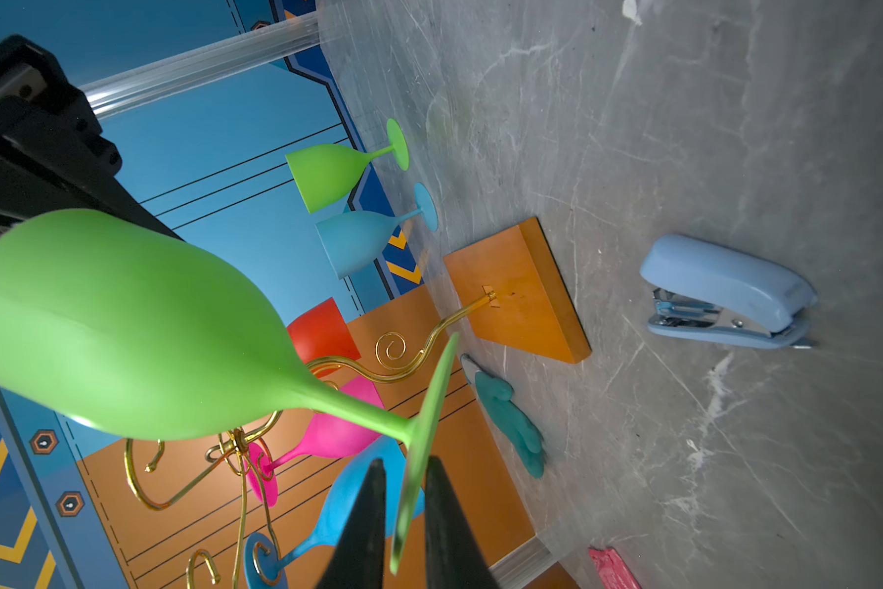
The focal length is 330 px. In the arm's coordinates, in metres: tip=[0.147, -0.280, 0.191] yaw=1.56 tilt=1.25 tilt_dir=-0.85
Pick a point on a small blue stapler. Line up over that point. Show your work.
Small blue stapler: pixel (728, 297)
Where the gripper would land: (408, 475)
Error right in the image ≈ 0.001 m
Error up in the image ≈ -0.025 m (as if seen from straight overhead; perspective puts the point's pixel above the landing spot)
Image right, in the arm's axes = (cos(yaw), sin(yaw)) = (cos(1.56), sin(1.56)) = (0.011, 1.000)
Image up, in the arm's axes = (-sin(yaw), cos(yaw)) = (-1.000, 0.011)
Move = error right × image right + error up × image up = 0.001 × (0.011, 1.000) + (-0.025) × (-1.000, 0.011) = (0.025, 0.001) m
Target = tip + move = (0.147, -0.280) + (0.025, 0.001) = (0.172, -0.279) m
Length of the move = √(0.025² + 0.001²) = 0.025 m
Lined up to begin with (within 0.02 m)? 0.025 ≥ 0.02, so no
